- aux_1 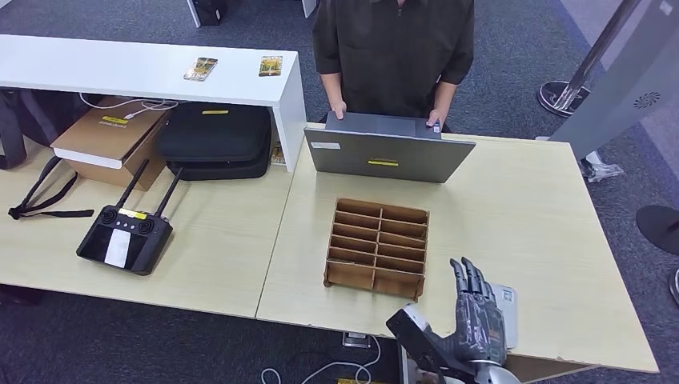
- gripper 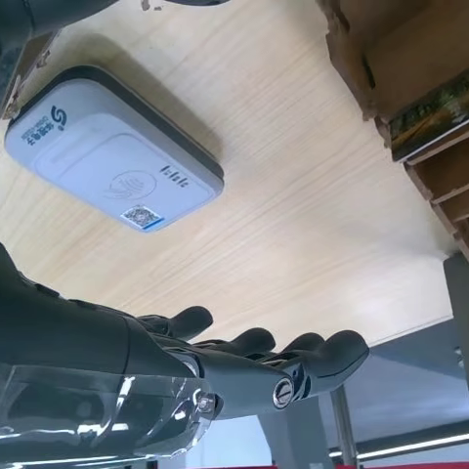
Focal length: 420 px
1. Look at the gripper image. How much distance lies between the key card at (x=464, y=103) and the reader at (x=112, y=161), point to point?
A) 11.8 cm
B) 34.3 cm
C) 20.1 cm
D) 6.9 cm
C)
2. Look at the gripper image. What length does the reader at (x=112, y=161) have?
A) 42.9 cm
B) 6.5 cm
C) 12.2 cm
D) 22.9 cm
C)
